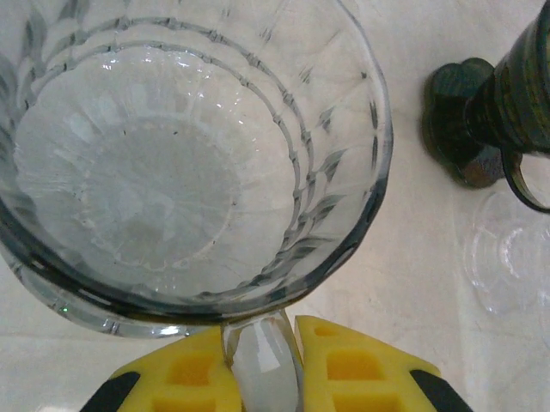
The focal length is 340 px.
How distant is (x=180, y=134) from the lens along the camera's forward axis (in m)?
0.179

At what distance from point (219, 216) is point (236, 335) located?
0.376 ft

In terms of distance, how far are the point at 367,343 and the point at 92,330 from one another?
0.131m

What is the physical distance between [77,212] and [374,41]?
21.2 cm

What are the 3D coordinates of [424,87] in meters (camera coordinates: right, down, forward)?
(0.112, -0.086, 0.242)

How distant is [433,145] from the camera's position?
0.237 metres

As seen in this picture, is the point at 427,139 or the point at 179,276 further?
the point at 427,139

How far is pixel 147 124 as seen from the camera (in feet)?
0.572

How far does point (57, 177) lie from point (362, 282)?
176mm

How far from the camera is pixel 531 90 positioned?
0.548 feet

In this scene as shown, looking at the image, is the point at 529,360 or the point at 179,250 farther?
the point at 529,360

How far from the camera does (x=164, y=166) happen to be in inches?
6.88

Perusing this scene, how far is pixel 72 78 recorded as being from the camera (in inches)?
6.17

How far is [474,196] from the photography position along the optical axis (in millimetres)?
250

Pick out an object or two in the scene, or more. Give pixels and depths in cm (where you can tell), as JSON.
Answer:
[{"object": "small clear cup", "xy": [507, 249]}, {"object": "dark green handled dripper", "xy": [503, 95], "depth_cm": 18.5}, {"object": "clear ribbed glass cup", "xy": [173, 164]}]

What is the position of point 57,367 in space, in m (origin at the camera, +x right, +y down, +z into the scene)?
(-0.094, 0.071, 0.148)

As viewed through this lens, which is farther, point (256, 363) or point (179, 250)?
point (179, 250)

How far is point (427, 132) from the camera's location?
0.238m
